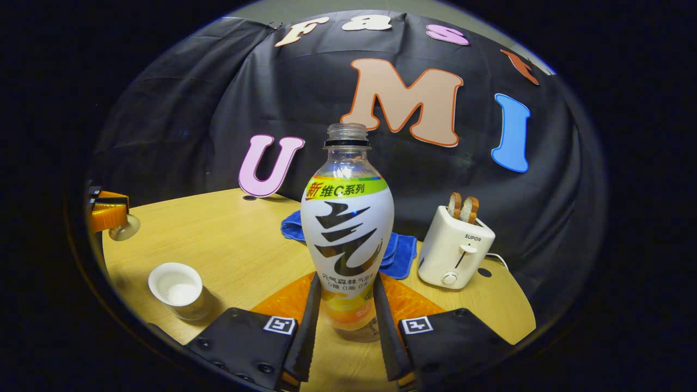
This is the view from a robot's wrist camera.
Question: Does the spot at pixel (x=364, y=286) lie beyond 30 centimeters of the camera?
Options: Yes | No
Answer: No

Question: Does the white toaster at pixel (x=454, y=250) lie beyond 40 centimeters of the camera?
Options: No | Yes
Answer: No

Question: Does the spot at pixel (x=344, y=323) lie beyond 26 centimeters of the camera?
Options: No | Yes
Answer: No

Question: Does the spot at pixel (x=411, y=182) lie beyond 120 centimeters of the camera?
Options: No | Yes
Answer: No

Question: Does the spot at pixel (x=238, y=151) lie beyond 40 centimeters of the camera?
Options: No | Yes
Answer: Yes

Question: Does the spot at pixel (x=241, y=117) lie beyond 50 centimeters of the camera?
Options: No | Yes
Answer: Yes

